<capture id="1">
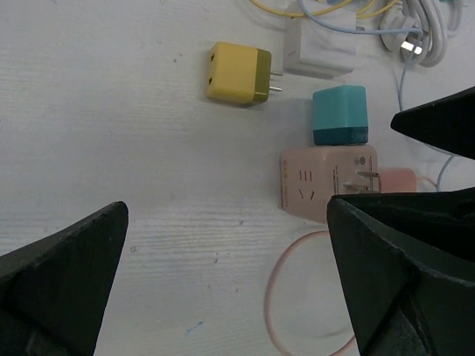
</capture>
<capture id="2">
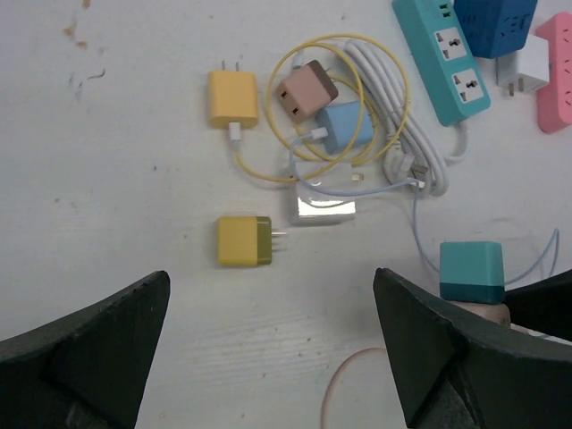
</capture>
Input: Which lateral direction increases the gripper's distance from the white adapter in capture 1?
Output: left
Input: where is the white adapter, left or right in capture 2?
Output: right
